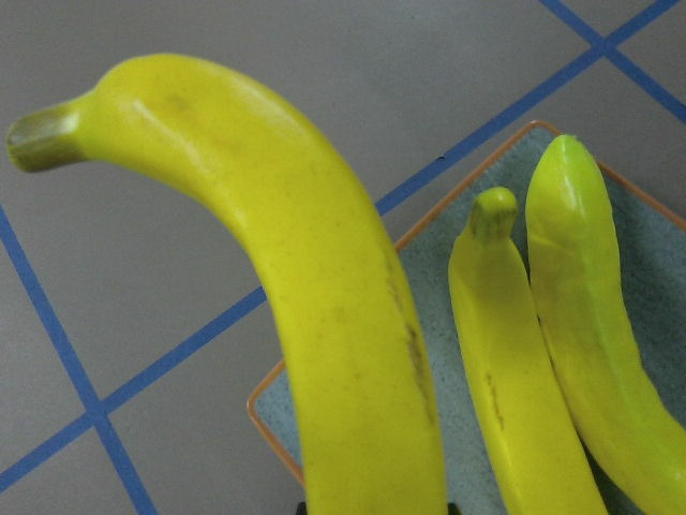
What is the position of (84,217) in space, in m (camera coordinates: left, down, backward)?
(0.180, -0.029, -0.345)

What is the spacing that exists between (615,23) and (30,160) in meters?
0.355

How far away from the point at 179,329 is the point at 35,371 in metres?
0.098

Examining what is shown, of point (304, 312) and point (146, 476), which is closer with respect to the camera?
point (304, 312)

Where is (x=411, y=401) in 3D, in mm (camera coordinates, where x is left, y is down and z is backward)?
(-17, 35, -123)

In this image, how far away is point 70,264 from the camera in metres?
0.337

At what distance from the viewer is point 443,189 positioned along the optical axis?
0.316 metres

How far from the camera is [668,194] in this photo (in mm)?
296

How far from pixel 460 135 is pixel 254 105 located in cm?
21.0

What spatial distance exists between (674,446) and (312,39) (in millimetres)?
324

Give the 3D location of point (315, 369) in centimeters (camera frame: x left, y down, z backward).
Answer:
(0.7, 2.9, -13.1)

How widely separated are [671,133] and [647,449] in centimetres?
20.8

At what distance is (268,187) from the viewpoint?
13.7 cm

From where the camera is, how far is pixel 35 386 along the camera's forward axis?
1.037ft

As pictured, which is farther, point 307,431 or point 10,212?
point 10,212

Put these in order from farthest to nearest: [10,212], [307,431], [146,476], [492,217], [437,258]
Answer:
[10,212], [146,476], [437,258], [492,217], [307,431]

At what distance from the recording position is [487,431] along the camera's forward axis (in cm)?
21.3

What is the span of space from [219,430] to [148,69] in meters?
0.215

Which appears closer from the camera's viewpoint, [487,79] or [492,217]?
[492,217]

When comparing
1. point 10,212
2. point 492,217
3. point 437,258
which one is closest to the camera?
point 492,217

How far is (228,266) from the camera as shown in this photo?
32.1cm

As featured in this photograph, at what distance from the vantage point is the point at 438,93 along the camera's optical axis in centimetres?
33.5

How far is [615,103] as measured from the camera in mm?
316
